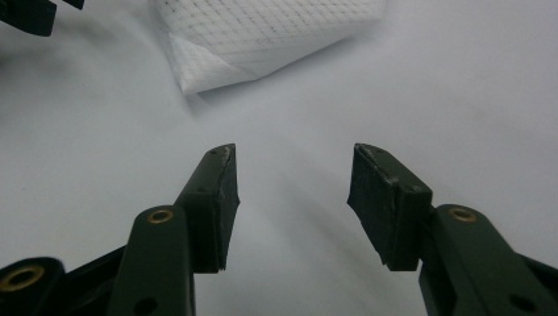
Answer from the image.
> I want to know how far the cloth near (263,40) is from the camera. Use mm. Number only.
173
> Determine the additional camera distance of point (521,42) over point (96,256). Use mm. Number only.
33
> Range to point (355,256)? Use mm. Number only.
133
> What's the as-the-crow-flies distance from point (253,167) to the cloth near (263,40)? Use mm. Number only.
78
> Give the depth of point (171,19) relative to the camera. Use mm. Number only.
175
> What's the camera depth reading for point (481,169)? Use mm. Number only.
146
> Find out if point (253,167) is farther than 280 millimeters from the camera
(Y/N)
N
